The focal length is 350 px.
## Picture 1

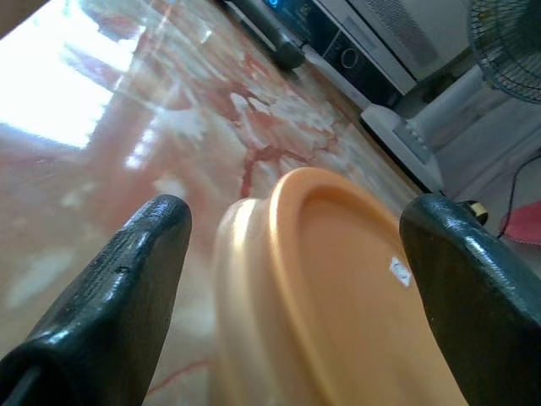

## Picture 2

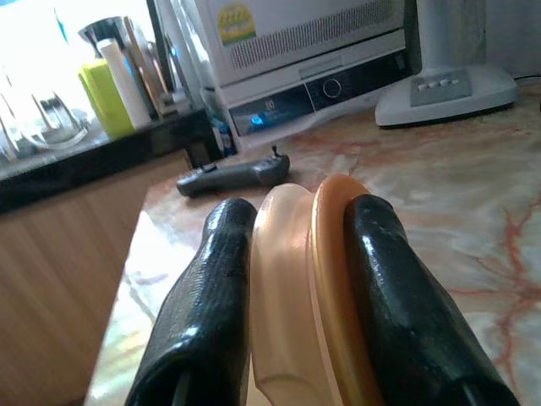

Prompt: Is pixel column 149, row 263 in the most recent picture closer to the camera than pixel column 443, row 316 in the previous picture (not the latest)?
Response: no

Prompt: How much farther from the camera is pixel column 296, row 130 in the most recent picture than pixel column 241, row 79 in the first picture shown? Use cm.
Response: 39.8

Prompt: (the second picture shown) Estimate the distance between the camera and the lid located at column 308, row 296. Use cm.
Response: 7.9

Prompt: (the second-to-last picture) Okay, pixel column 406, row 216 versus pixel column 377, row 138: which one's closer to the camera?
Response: pixel column 406, row 216

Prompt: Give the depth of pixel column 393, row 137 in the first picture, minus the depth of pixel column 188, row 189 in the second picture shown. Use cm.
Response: 9.5

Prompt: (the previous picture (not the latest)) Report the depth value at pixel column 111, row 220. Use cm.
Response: 13.0

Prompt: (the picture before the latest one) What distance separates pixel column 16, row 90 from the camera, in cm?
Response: 13.3

